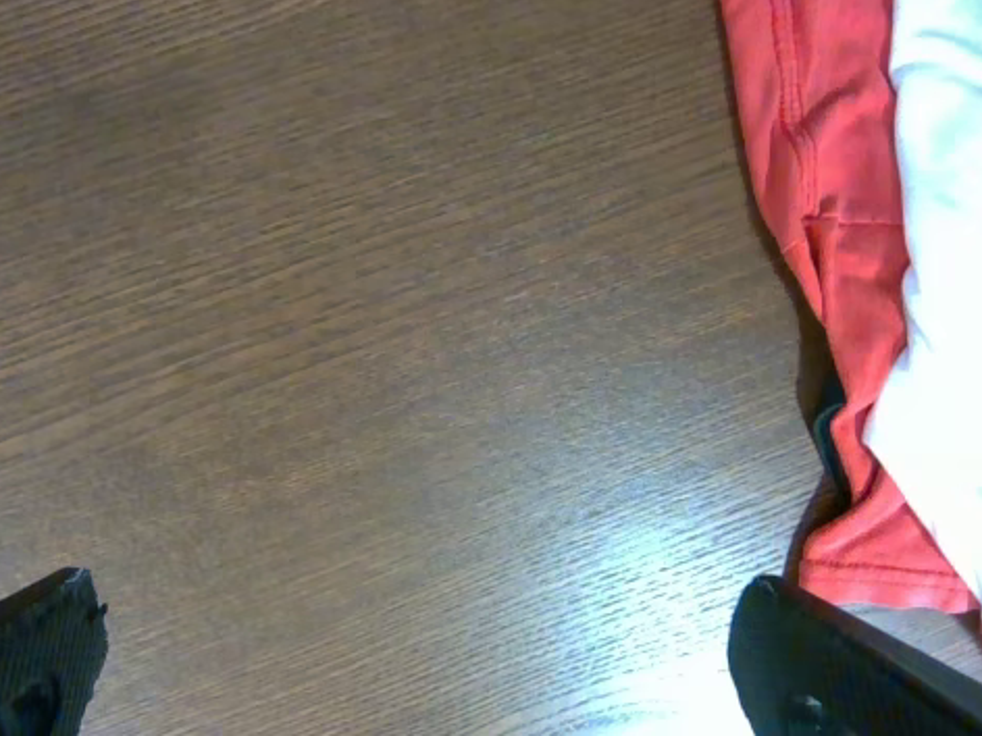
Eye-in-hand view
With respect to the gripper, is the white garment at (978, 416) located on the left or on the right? The lateral correction needed for the white garment at (978, 416) is to the right.
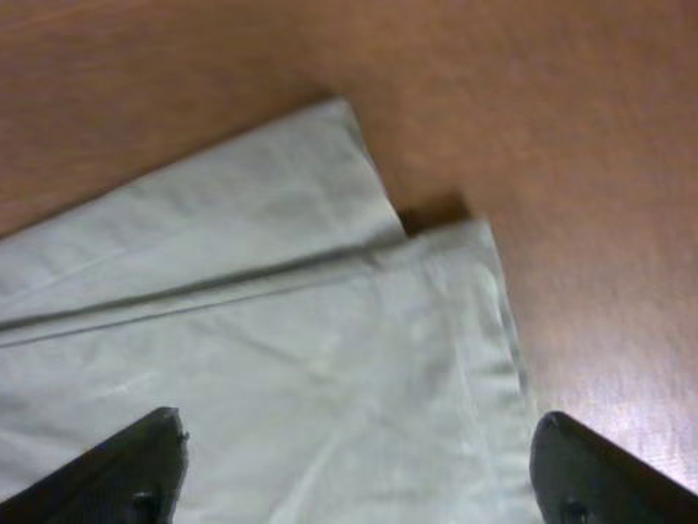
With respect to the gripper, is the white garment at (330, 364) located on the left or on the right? The lateral correction needed for the white garment at (330, 364) is to the left.
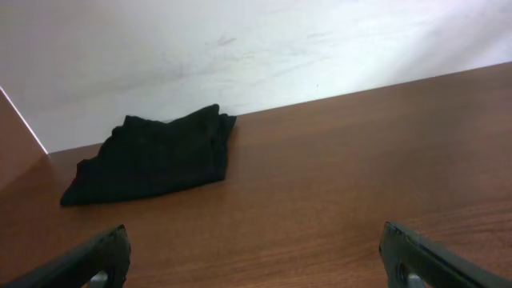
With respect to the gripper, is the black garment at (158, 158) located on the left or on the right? The lateral correction needed for the black garment at (158, 158) is to the left.
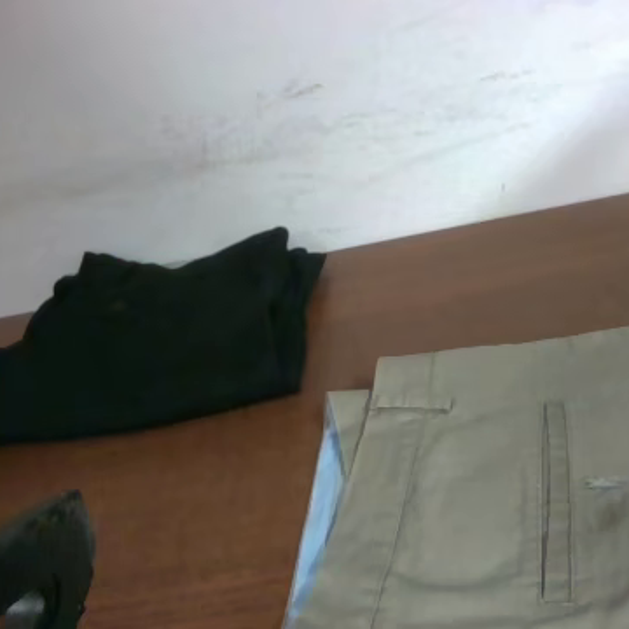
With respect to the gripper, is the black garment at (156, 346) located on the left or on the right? The lateral correction needed for the black garment at (156, 346) is to the left.
